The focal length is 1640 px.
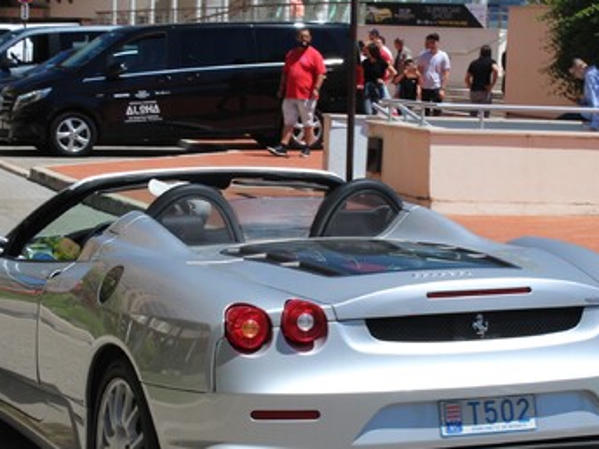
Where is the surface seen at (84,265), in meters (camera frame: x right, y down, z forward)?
(-0.79, 0.15, 6.04)

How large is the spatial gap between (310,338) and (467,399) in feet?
1.77

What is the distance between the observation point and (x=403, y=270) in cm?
551

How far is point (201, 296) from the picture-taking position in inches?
205

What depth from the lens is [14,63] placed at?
99.0 ft

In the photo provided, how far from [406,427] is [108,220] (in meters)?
1.90

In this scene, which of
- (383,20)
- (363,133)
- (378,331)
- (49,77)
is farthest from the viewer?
(383,20)

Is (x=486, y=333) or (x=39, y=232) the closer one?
(x=486, y=333)

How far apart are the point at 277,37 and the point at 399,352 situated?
21.5 m

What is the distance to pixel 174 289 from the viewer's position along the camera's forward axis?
5.33 metres

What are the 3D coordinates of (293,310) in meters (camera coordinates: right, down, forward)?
(-0.02, 0.27, 5.06)

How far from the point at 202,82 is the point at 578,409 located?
20514 millimetres

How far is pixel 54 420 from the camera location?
6.21 metres

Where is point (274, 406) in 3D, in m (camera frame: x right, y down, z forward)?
(-0.08, 0.55, 4.98)

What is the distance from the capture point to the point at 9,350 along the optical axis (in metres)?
6.72

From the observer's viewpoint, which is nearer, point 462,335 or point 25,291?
point 462,335

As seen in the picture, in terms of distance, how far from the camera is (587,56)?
1986 centimetres

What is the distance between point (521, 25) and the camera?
2667 cm

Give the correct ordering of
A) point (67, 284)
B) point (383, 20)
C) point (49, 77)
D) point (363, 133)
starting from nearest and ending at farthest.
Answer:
point (67, 284)
point (363, 133)
point (49, 77)
point (383, 20)

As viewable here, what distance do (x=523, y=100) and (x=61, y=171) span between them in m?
8.47

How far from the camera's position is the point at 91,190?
6835 millimetres

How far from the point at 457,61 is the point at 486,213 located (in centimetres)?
2568

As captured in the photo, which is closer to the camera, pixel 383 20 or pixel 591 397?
pixel 591 397
